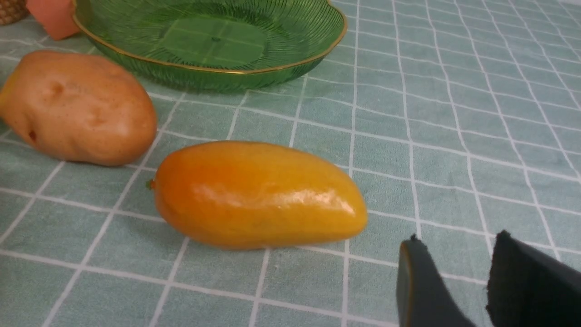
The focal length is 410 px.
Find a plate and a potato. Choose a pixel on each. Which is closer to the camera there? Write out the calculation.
Plate: at (223, 46), depth ≈ 40.7 cm
Potato: at (77, 109), depth ≈ 23.7 cm
Comparison: 23.7 < 40.7
Closer: potato
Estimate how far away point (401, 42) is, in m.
0.471
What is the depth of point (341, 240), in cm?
25.8
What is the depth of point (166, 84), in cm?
34.4
